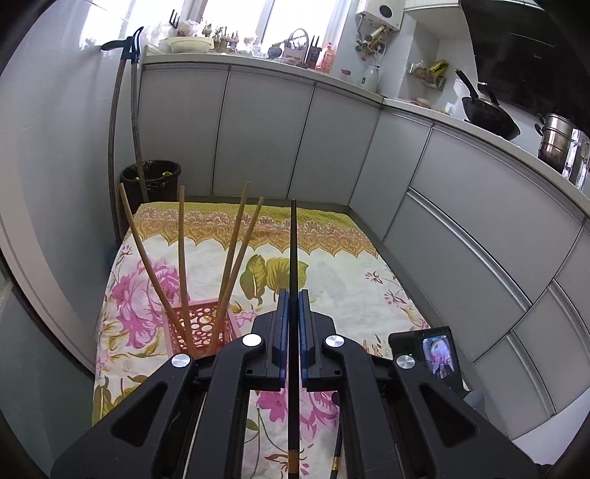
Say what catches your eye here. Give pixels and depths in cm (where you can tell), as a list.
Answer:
- black chopstick (293, 258)
- floral cloth (332, 280): 45.7 cm
- pink basket (201, 324): 24.5 cm

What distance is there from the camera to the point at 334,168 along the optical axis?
1199mm

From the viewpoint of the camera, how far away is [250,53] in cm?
113.2

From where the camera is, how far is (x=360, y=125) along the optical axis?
107.4 centimetres

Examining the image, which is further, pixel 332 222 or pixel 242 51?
pixel 242 51

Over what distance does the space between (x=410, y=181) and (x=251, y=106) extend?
2.587ft

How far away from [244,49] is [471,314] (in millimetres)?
1909

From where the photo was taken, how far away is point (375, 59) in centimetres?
125.2

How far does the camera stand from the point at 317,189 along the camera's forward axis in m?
1.256

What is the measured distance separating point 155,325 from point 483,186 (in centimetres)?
95.9

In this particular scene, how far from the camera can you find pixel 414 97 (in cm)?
123.3

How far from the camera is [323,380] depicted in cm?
6.5

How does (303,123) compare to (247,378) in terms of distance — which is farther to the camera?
(303,123)

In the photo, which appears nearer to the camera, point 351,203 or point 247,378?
point 247,378

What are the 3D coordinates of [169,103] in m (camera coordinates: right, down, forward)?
(-0.550, -0.600, 0.743)

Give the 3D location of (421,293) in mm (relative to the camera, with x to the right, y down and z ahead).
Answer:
(541, 223, 852)

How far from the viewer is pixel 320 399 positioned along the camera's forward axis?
9.94 inches

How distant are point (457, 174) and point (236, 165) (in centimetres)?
97.2
